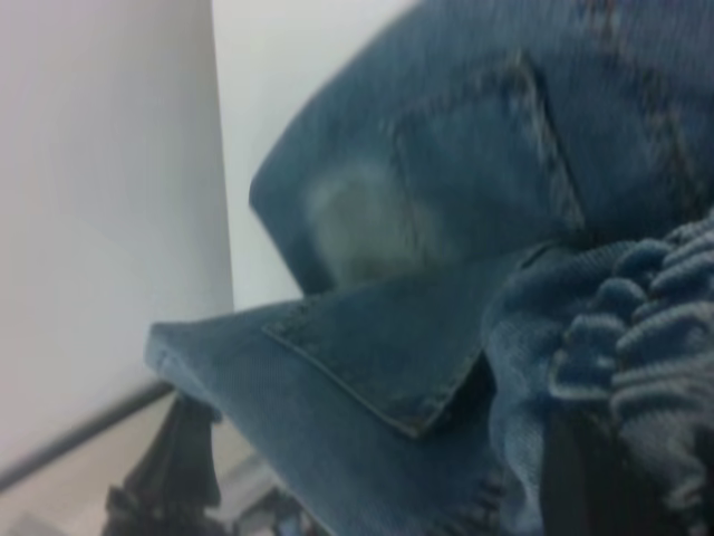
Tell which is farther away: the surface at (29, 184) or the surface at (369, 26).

surface at (29, 184)

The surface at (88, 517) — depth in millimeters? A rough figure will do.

1007

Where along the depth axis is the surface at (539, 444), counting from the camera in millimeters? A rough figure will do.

124

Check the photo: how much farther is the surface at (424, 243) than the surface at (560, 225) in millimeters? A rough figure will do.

62

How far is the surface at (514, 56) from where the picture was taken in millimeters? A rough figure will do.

236

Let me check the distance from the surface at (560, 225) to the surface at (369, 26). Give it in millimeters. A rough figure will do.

143

